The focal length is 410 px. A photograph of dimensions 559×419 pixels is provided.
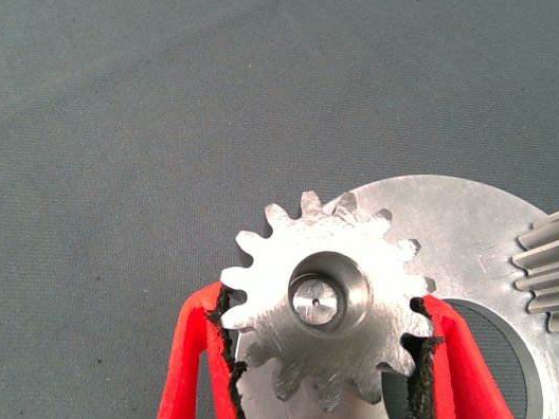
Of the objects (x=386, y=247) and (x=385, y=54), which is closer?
(x=386, y=247)

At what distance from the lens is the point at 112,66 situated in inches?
5.86

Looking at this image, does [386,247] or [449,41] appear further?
[449,41]

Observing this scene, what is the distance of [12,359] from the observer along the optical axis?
0.378 feet

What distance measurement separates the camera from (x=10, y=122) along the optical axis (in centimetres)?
13.7

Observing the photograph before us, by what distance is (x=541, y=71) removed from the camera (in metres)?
0.172

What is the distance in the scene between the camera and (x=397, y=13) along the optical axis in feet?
0.566

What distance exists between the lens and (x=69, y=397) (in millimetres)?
114

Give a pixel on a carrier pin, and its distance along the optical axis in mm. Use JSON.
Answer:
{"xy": [314, 304], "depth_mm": 95}

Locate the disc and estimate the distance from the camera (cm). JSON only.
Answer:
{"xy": [468, 230], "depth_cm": 13.6}

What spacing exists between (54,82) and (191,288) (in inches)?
3.52

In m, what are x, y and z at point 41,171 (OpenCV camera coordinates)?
(-0.078, -0.012, 0.133)

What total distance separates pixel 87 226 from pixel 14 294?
28 millimetres

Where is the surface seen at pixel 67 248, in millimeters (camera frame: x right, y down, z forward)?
(-66, 12, 127)

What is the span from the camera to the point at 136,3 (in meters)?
0.159

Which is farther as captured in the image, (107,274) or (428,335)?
(107,274)

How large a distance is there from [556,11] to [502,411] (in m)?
0.192

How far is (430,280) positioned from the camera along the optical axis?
85 millimetres

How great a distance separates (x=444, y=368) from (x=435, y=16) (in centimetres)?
15.5
